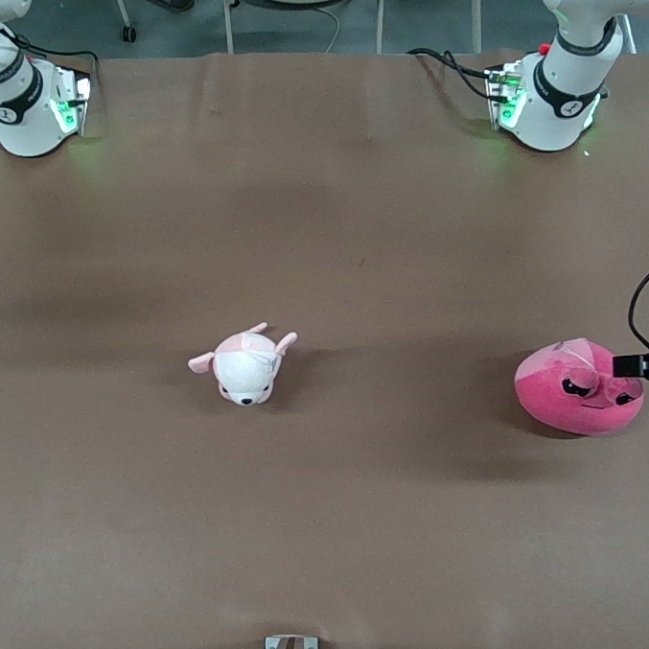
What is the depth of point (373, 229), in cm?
122.7
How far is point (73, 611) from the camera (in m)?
0.991
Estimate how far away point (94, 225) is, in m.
1.236
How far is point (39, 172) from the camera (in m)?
1.283
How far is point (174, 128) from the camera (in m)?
1.320
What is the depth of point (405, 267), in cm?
119.5
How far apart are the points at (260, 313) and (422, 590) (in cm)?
54.1
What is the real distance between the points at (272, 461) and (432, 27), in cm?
204.9
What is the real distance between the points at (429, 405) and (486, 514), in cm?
20.1
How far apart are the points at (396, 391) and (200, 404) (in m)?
0.343
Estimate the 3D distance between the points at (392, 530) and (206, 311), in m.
0.505
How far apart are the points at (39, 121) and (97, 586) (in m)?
0.867
